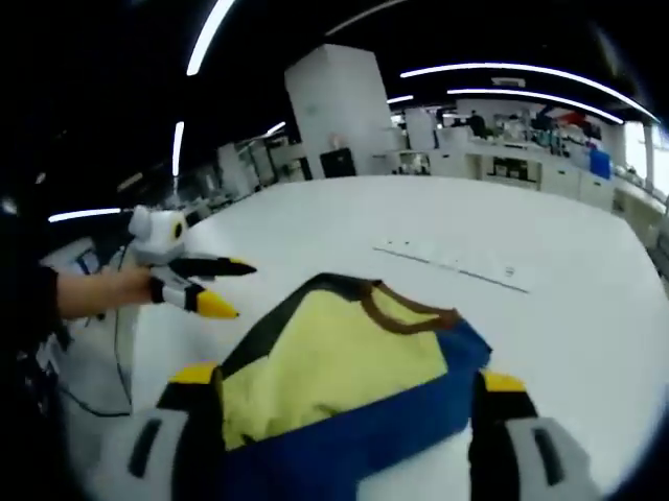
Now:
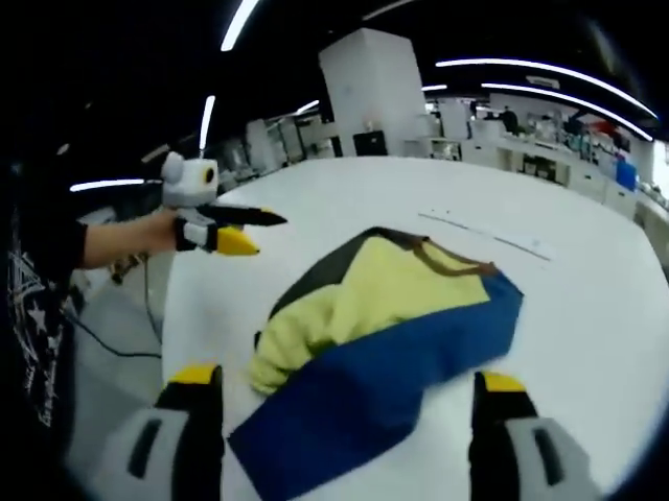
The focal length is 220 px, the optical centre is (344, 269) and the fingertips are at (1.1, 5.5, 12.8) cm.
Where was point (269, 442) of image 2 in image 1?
out of view
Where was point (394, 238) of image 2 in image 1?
[341, 286]
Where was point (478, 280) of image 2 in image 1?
[435, 338]
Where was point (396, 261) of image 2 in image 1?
[340, 317]
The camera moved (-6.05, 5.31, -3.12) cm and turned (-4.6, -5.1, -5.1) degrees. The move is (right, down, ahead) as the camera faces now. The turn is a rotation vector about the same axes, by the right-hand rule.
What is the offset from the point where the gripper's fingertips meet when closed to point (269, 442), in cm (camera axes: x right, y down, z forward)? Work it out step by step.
Match in image 1: out of view, so can't triangulate
Depth: about 12.3 cm
Right of the camera: about -5.8 cm
Down from the camera: about 13.4 cm
From the fingertips = (right, down, depth) - fingertips = (-5.8, 13.4, 12.3) - (1.1, 5.5, 12.8) = (-6.9, 7.9, -0.5) cm
If I closed now, would that point be between the fingertips? no
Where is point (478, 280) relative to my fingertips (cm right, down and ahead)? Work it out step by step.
Match in image 1: (435, 338)
Lens distortion: too large to triangulate
Depth: about 24.7 cm
Right of the camera: about 17.4 cm
Down from the camera: about 1.4 cm
From the fingertips = (right, down, depth) - fingertips = (17.4, 1.4, 24.7) - (1.1, 5.5, 12.8) = (16.3, -4.1, 11.9) cm
If I closed now, would that point be between the fingertips? no
